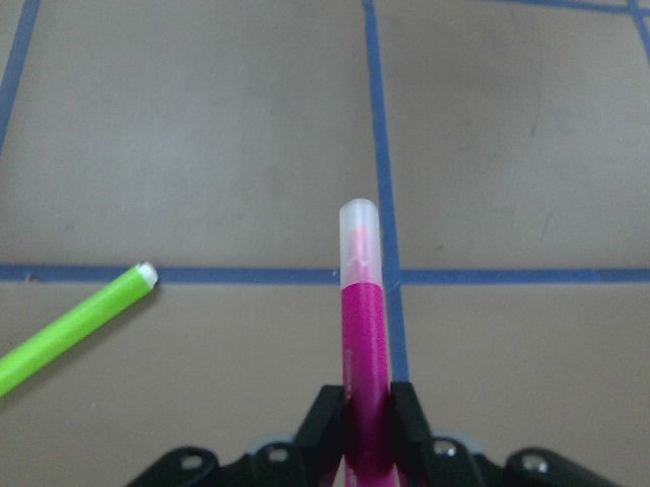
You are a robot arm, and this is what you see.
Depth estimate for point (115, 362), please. Approximately 248 mm
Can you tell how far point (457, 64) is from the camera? Approximately 357 mm
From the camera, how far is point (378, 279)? Approximately 167 mm
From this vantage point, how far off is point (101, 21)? Approximately 328 mm
